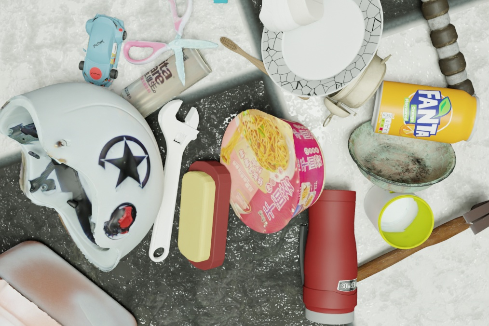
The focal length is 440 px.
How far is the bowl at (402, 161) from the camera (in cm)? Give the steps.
Edge pixels: (348, 140), (453, 170)
Actual size ≈ 16.6 cm
Size in pixels = √((453 − 348)² + (170 − 140)²) = 109 px
Depth = focal length × actual size ÷ size in pixels = 440 × 16.6 ÷ 109 = 67.0 cm
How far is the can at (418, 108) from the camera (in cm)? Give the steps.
Edge pixels: (374, 104), (476, 119)
Actual size ≈ 15.3 cm
Size in pixels = √((476 − 374)² + (119 − 104)²) = 103 px
Depth = focal length × actual size ÷ size in pixels = 440 × 15.3 ÷ 103 = 65.4 cm
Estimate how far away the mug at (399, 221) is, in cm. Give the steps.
Edge pixels: (366, 214), (433, 214)
Actual size ≈ 10.5 cm
Size in pixels = 433 − 366 = 67 px
Depth = focal length × actual size ÷ size in pixels = 440 × 10.5 ÷ 67 = 69.0 cm
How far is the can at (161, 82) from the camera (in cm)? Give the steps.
Edge pixels: (132, 104), (202, 56)
Actual size ≈ 13.0 cm
Size in pixels = √((202 − 132)² + (104 − 56)²) = 85 px
Depth = focal length × actual size ÷ size in pixels = 440 × 13.0 ÷ 85 = 67.3 cm
